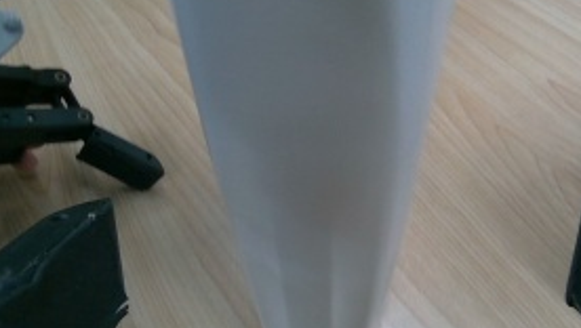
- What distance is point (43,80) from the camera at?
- 22.0 cm.
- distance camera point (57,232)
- 7.1 cm.
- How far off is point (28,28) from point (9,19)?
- Looks like 23.1 cm.
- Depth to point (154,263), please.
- Maybe 22.4 cm.
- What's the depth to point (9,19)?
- Estimated at 15.8 cm.
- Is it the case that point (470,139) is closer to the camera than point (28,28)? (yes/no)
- yes
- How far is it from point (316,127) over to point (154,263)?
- It's about 16.1 cm.
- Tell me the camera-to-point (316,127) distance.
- Depth: 9.2 cm.
